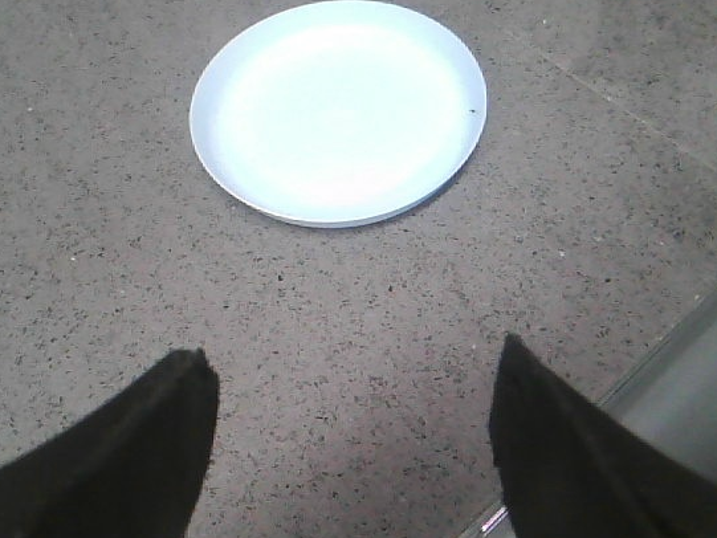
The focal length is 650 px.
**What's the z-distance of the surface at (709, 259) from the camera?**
Around 35.0cm.

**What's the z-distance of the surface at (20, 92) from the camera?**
Around 44.9cm.

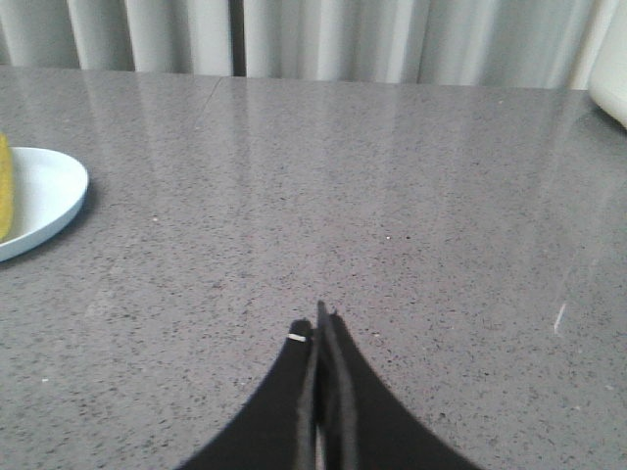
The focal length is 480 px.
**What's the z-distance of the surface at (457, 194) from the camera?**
Around 48.1cm.

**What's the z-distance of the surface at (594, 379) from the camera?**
Around 29.8cm.

